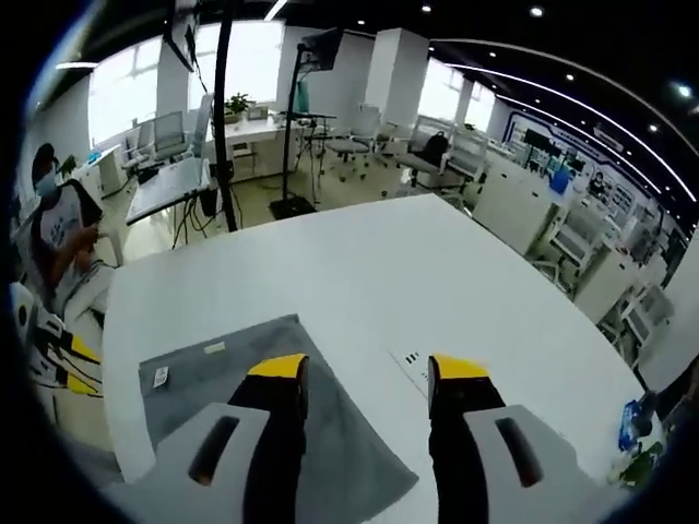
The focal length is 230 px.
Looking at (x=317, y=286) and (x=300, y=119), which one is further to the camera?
(x=300, y=119)

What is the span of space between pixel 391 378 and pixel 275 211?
6.000 ft

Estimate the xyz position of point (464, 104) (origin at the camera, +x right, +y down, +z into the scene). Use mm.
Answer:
(2832, -4157, 4916)

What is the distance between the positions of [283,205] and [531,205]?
2.387 metres

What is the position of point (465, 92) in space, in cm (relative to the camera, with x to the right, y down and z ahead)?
(283.5, -444.5, 467.9)

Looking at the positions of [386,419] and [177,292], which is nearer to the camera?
[386,419]

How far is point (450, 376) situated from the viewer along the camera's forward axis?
0.082 metres

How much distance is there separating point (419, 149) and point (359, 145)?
0.801 m

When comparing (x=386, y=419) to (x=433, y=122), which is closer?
(x=386, y=419)

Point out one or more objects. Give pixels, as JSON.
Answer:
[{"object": "towel", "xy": [240, 378]}]

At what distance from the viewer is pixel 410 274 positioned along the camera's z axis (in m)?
0.533

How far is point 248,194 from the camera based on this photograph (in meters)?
2.218

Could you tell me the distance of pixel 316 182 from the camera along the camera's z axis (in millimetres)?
2545

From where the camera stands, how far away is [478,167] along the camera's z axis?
2.197 m

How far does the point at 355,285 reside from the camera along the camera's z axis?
48.2 cm

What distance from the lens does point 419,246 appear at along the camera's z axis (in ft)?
2.069

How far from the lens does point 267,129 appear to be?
5.644 ft

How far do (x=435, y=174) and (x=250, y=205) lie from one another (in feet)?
6.136
